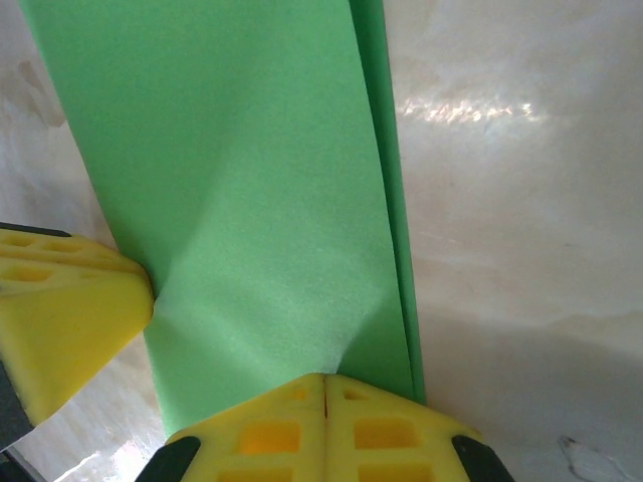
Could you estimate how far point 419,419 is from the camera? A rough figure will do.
0.07 m
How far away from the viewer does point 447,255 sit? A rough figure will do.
0.07 m
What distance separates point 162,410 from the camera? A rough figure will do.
0.15 m
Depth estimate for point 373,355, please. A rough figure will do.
0.08 m
